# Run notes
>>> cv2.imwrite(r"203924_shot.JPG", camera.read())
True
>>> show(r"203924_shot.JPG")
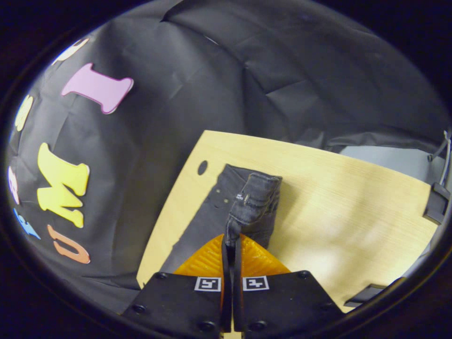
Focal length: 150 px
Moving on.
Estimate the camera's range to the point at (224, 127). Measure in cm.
65.4 centimeters from the camera.
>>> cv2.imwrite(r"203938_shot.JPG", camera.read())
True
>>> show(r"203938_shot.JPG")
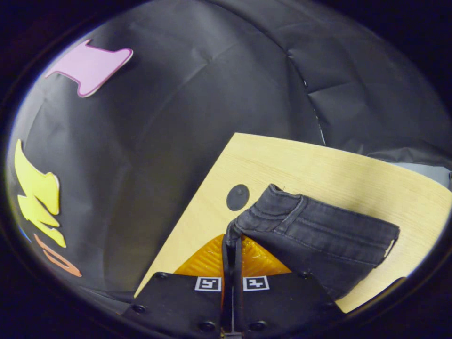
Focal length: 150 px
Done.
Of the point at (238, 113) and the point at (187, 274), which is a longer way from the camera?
The point at (238, 113) is farther.
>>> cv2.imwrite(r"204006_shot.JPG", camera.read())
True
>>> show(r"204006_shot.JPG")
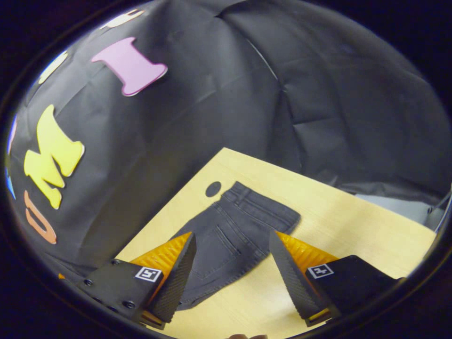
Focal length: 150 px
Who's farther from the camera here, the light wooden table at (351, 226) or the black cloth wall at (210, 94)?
The black cloth wall is further away.
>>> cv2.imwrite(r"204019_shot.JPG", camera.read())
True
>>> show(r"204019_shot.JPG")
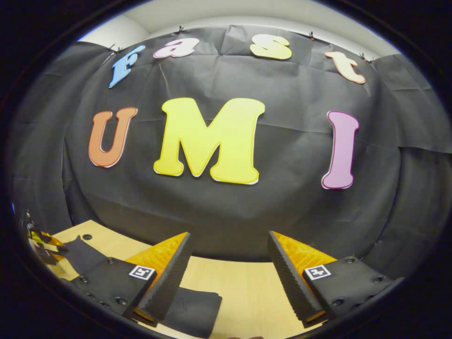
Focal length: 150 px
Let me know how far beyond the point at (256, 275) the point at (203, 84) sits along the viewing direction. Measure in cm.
Around 7.8 centimeters, I think.
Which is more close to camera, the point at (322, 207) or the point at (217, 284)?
Looks like the point at (217, 284).
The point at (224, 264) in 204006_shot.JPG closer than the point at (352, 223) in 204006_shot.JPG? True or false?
False
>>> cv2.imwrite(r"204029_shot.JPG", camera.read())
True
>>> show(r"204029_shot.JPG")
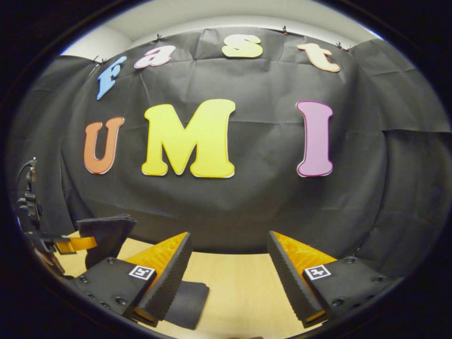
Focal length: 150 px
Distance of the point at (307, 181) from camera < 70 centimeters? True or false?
True
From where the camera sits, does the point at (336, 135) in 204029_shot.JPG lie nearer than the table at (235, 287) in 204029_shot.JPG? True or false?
False
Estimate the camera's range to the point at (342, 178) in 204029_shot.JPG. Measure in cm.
The depth is 51.3 centimeters.
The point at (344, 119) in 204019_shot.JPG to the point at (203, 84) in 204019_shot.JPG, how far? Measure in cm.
Around 57.2 centimeters.
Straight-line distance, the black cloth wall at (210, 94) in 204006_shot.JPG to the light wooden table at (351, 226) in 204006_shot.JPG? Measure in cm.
I'd say 59.1 centimeters.
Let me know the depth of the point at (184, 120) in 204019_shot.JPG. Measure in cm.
51.7 centimeters from the camera.
